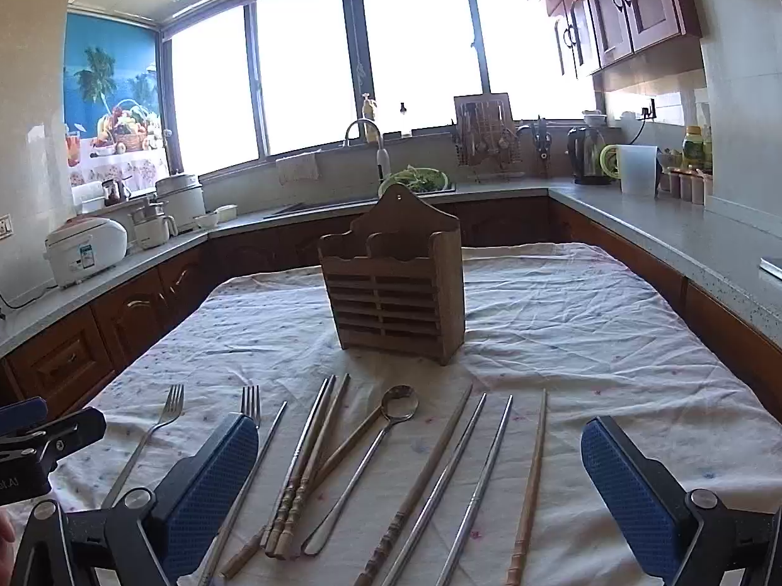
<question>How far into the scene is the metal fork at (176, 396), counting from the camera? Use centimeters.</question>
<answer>38.2 cm.</answer>
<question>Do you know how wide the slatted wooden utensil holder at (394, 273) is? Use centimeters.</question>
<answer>15.7 cm.</answer>
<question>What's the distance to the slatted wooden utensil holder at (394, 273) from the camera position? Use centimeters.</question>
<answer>39.6 cm.</answer>
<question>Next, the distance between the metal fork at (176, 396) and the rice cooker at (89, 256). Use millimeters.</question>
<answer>1139 mm.</answer>
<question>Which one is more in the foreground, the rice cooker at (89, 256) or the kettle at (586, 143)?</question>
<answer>The rice cooker.</answer>
